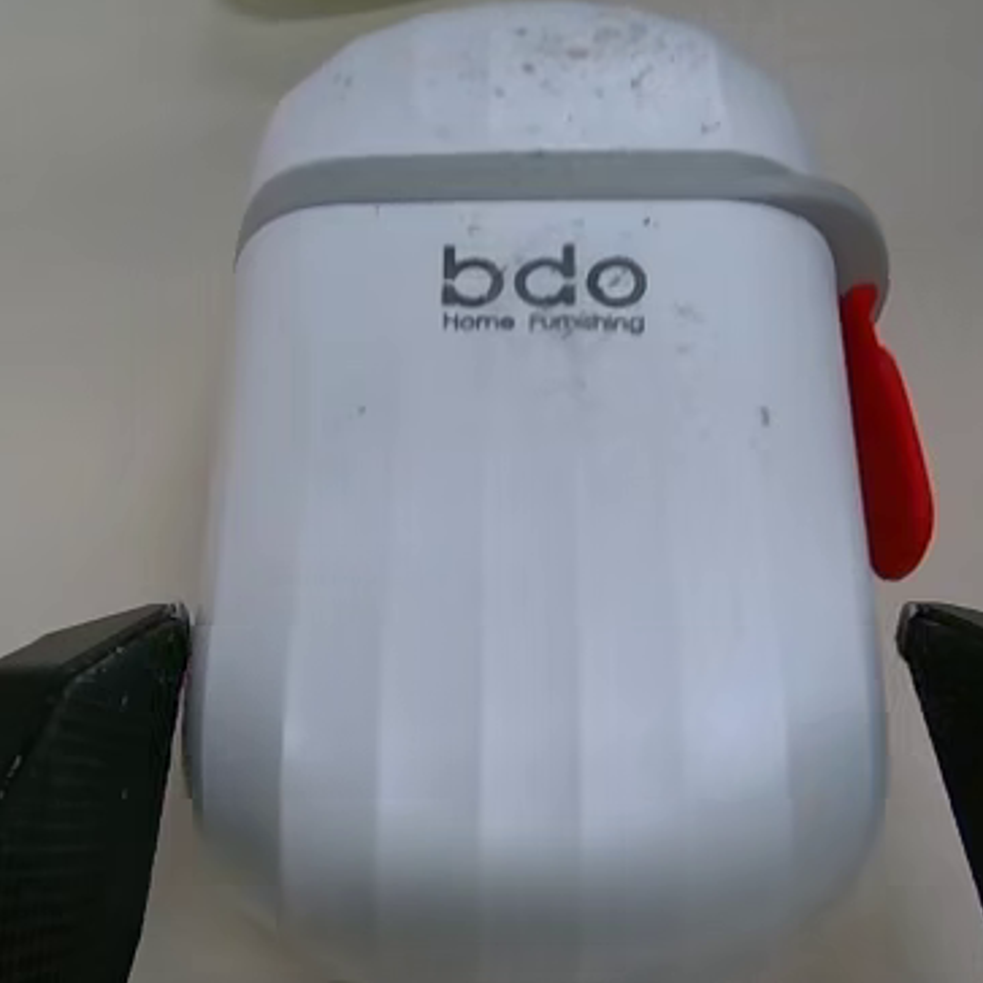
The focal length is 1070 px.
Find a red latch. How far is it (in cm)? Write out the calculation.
Position in the image: (884, 431)
Opposite edges: (872, 289), (907, 574)
Size in the image = √((907 − 872)² + (574 − 289)²) = 287 px
Physical size ≈ 3.2 cm
Depth = focal length × physical size / size in the image = 1070 × 3.2 / 287 = 11.9 cm
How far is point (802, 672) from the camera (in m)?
0.083
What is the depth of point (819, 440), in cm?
9.7
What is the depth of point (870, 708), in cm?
8.6
